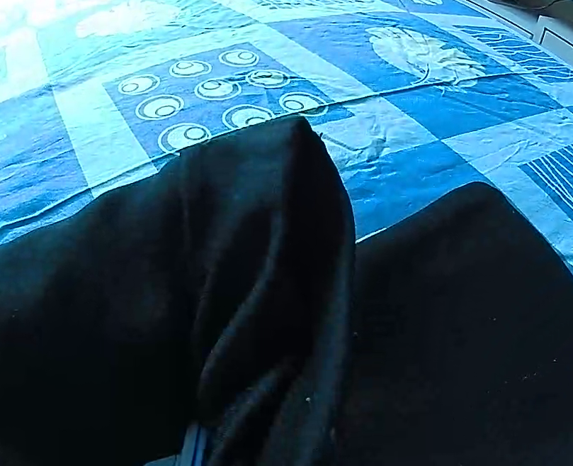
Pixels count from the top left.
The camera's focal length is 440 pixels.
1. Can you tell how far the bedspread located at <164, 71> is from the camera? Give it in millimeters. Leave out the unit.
337
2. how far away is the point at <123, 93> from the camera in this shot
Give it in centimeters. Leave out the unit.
31.0
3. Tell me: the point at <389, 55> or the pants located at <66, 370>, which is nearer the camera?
pants located at <66, 370>
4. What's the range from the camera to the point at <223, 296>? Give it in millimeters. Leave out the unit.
117
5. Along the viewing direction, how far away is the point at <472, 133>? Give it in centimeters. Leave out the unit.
30.6
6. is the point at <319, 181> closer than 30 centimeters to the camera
Yes
